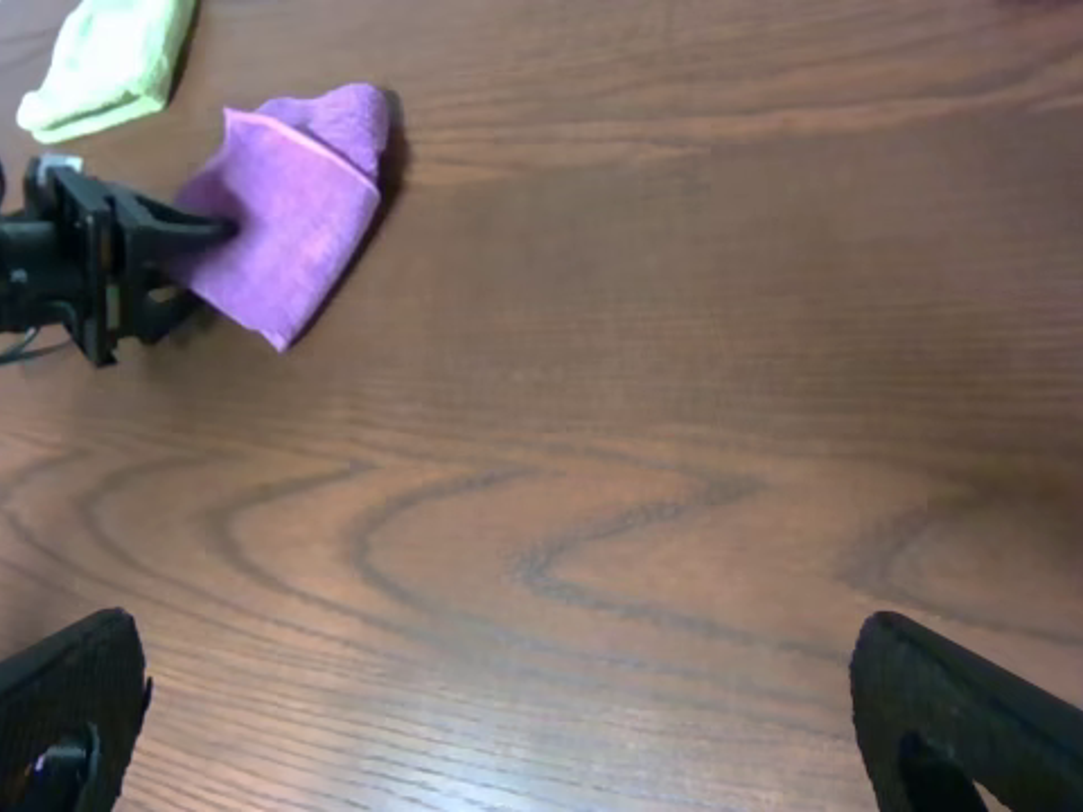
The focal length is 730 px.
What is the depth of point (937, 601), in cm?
26.9
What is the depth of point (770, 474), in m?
0.309
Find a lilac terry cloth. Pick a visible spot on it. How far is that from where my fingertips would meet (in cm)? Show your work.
Where the fingertips would meet: pixel (485, 671), depth: about 9.5 cm
Lilac terry cloth: pixel (285, 181), depth: about 44.0 cm
Ahead = object depth - fingertip depth = 44.0 - 9.5 = 34.5 cm
Right of the fingertips: about -12.2 cm
Down from the fingertips: about -16.8 cm
Straight-line distance = sqrt(ahead^2 + right^2 + down^2) = sqrt(34.5^2 + (-12.2)^2 + (-16.8)^2) = 40.3 cm
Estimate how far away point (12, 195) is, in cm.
64.9
